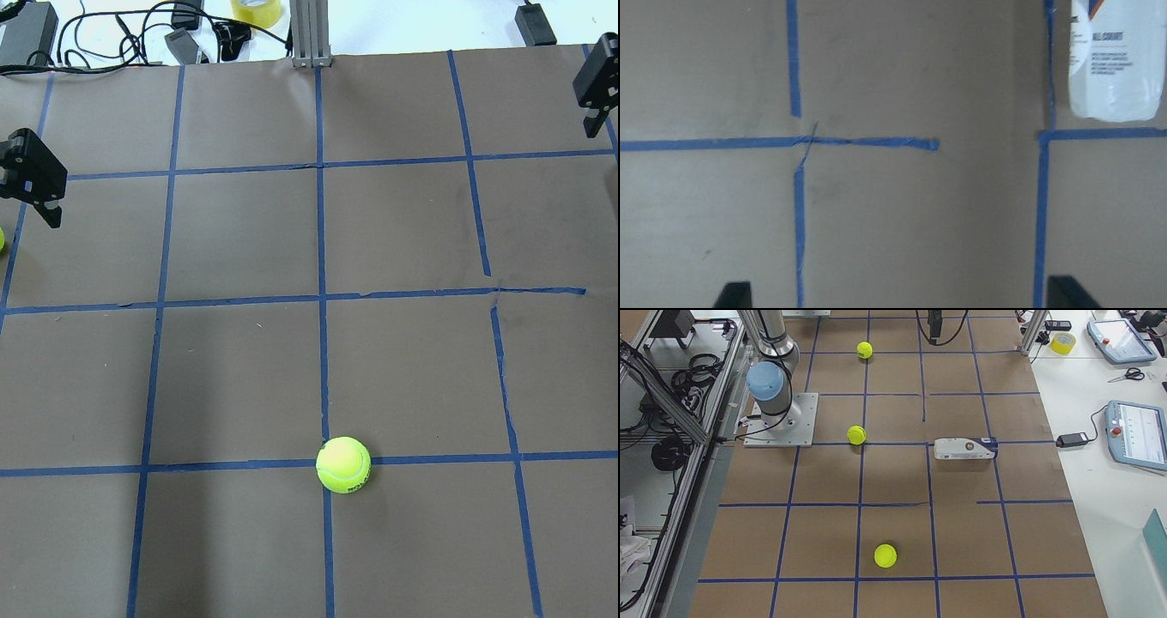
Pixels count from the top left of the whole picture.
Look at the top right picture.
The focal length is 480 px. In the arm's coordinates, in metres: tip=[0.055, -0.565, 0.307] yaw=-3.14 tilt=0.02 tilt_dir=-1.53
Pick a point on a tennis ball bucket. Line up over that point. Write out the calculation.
Tennis ball bucket: pixel (1119, 0)
Where the gripper would land: (875, 150)
Offset right in the image ≈ 0.196 m
Offset up in the image ≈ 0.128 m
Image right, in the arm's axes = (cos(yaw), sin(yaw)) = (cos(-3.14), sin(-3.14)) = (-1.000, -0.002)
Image up, in the arm's axes = (-sin(yaw), cos(yaw)) = (0.002, -1.000)
Move = offset right * image right + offset up * image up = 0.196 * (-1.000, -0.002) + 0.128 * (0.002, -1.000) = (-0.196, -0.128) m
Target = tip + move = (0.055, -0.565) + (-0.196, -0.128) = (-0.141, -0.693) m
Distance to move = sqrt((-0.196)^2 + (-0.128)^2) = 0.234 m
Lined up to begin with (within 0.02 m)? 0.234 >= 0.02, so no
